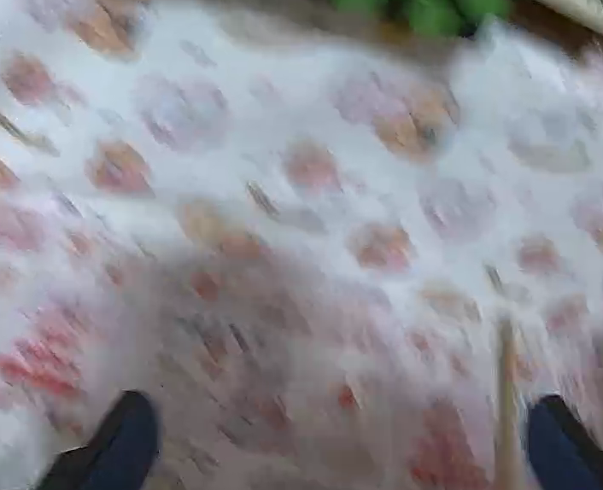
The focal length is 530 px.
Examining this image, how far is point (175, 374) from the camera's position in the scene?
20.8 centimetres

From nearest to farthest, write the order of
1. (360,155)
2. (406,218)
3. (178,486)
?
(178,486)
(360,155)
(406,218)

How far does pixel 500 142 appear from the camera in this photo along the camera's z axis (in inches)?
8.44

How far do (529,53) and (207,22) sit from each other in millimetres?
128

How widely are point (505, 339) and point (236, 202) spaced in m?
0.168

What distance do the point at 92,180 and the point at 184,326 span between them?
8.1 centimetres

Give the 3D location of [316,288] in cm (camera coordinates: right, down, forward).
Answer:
(0.8, 2.2, 26.8)

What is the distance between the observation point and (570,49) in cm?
21.0

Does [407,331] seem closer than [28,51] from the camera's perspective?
No

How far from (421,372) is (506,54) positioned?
0.152 metres

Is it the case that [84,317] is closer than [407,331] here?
Yes

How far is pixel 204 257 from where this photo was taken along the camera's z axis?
260mm

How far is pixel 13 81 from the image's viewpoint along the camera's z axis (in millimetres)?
194

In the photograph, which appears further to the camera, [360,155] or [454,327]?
[454,327]

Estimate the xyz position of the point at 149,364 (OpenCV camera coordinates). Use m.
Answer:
(-0.063, 0.049, 0.207)

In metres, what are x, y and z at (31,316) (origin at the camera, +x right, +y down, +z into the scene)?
(-0.117, 0.030, 0.204)

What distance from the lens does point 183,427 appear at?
0.191 meters

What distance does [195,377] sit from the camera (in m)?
0.210

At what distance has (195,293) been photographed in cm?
24.2

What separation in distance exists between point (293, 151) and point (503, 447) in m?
0.169

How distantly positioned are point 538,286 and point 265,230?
0.157 meters

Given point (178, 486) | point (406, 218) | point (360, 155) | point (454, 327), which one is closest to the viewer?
point (178, 486)

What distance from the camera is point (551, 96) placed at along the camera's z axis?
0.197 m
